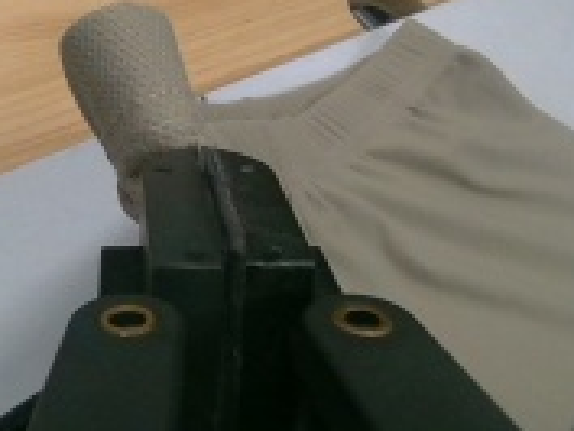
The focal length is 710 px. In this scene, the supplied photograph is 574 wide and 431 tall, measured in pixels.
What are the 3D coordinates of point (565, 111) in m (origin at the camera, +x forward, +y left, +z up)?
(0.354, -0.123, 0.048)

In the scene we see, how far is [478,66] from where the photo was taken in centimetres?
32.5

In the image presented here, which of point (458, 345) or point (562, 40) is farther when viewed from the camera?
point (562, 40)

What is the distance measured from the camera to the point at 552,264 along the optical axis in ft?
0.961

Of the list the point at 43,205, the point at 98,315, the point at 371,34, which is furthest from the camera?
the point at 371,34

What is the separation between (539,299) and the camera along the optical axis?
28.0 cm

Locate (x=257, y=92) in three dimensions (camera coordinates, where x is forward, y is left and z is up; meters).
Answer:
(0.287, 0.013, 0.050)

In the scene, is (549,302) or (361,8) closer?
(549,302)

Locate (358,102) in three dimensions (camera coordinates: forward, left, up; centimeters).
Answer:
(29.7, -2.7, 4.6)

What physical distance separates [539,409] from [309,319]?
19.8 centimetres

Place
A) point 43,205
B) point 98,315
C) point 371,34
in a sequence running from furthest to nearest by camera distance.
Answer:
point 371,34, point 43,205, point 98,315

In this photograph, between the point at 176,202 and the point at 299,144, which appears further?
the point at 299,144

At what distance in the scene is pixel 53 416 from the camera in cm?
5.8

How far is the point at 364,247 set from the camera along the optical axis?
259 millimetres

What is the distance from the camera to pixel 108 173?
0.237 metres

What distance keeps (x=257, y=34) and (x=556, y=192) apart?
14.5 centimetres

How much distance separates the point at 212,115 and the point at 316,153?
0.138 feet

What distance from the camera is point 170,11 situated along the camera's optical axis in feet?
1.063

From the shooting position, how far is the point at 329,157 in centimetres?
27.7

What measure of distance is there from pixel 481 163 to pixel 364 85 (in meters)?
0.056

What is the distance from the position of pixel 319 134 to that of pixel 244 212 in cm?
18.9

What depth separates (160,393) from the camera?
63mm

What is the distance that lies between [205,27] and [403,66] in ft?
0.293
